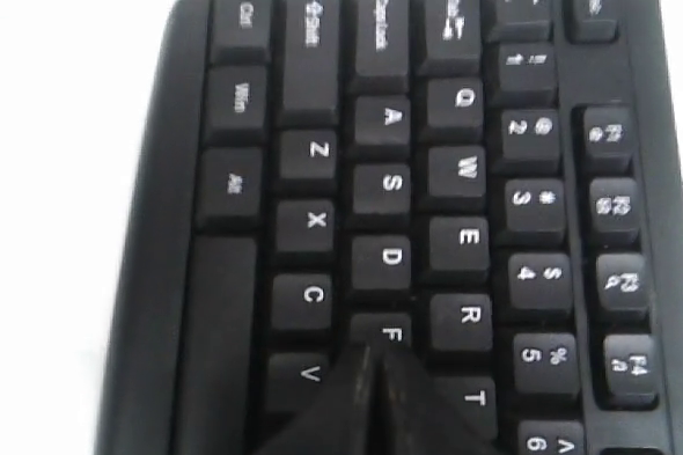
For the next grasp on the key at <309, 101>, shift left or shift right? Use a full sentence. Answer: To center on the key at <309, 101>, the arm must translate left.
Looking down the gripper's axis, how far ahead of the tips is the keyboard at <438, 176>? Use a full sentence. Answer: Counting only the direction the gripper points, the keyboard is ahead of the jaw tips by 0.040m.
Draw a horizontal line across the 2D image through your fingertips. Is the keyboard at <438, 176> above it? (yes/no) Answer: Yes.
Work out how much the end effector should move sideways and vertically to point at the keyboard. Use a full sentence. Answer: To aim the arm at the keyboard, jog it 0.016m right and 0.042m up.
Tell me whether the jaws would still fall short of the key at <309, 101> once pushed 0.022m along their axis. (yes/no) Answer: yes
